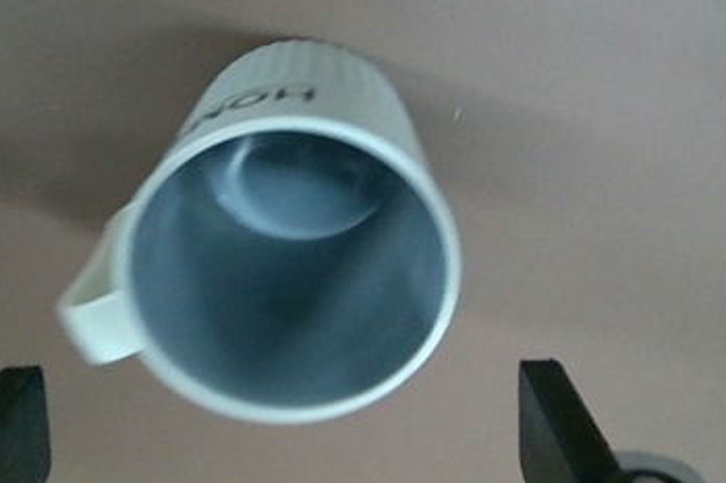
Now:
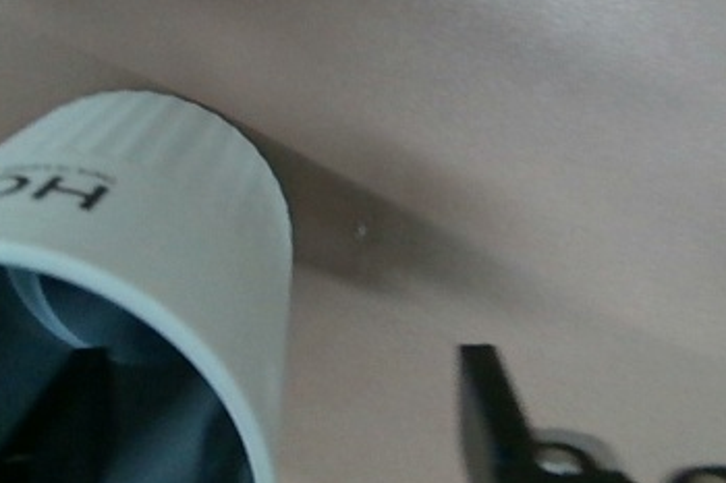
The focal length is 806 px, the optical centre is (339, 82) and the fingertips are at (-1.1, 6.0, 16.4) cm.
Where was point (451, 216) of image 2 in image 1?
[519, 95]
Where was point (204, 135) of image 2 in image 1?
[344, 59]
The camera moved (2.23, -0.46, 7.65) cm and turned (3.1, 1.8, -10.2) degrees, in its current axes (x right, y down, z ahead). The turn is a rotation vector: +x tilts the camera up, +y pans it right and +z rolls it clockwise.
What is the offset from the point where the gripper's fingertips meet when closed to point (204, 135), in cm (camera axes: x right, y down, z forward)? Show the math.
In image 1: (344, 59)
Lens distortion: small
Without the rotation = (344, 59) rotated by (-3.1, -1.8, 10.2) degrees = (319, 101)
Parallax in x = 319 - 204 = 115 px
Pixels from centre = 319 - 339 = -20 px
Depth = (focal length * move right - pixels from centre * move ahead) / parallax = (806 * 2.23 - (-20) * 7.65) / 115 = (1797.38 - (-153)) / 115 = 1950.38 / 115 = 17.0 cm
Right of the camera = (x - centre x) * depth / focal length = (204 - 339) * 17.0 / 806 = -2.8 cm
Down from the camera = (y - centre y) * depth / focal length = (135 - 82) * 17.0 / 806 = 1.1 cm
From the fingertips = (right, down, depth) - fingertips = (-2.8, 1.1, 17.0) - (-1.1, 6.0, 16.4) = (-1.7, -4.9, 0.6) cm
Would the fingertips close on that exact spot? no
